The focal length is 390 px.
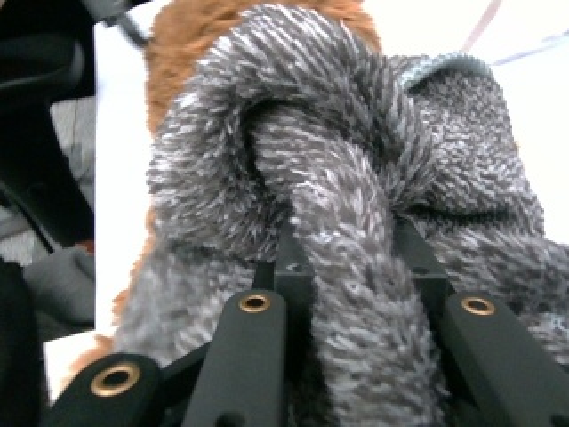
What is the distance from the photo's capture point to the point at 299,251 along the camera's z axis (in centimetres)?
8.5

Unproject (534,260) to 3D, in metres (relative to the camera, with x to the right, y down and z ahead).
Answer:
(0.059, 0.011, 0.088)

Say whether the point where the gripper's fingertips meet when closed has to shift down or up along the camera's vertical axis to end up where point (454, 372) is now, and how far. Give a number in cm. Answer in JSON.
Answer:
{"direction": "down", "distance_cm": 2.1}

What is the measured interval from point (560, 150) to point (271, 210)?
225mm

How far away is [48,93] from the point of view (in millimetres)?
364

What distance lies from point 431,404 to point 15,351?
0.940 feet

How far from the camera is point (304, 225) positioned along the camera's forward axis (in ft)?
0.267

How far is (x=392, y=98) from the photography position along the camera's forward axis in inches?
3.38

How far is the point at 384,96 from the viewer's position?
0.085m

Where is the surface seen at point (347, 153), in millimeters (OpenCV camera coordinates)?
(14, -13, 84)

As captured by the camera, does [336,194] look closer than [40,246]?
Yes

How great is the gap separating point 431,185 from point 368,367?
0.052 m

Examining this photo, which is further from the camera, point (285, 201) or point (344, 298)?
point (285, 201)

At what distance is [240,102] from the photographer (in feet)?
0.279

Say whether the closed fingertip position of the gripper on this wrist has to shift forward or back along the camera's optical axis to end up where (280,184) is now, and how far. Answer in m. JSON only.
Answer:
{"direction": "back", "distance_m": 0.024}

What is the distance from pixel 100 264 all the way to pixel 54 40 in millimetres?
264

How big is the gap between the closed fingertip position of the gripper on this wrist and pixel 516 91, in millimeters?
238

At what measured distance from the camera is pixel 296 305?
0.078 m

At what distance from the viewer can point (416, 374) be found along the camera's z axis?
6.3 centimetres

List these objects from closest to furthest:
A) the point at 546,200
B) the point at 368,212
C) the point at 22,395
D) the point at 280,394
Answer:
the point at 280,394, the point at 368,212, the point at 546,200, the point at 22,395

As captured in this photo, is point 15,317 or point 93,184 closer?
point 15,317

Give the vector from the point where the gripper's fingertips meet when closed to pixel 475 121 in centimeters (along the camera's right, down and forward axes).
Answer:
(4.3, -3.4, 0.2)

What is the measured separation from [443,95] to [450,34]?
257mm

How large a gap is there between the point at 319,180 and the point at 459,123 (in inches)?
2.27

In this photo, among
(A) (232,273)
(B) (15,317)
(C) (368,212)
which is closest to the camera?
(C) (368,212)

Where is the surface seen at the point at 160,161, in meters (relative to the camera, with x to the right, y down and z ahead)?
(-0.029, -0.012, 0.092)

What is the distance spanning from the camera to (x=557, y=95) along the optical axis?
0.844 ft
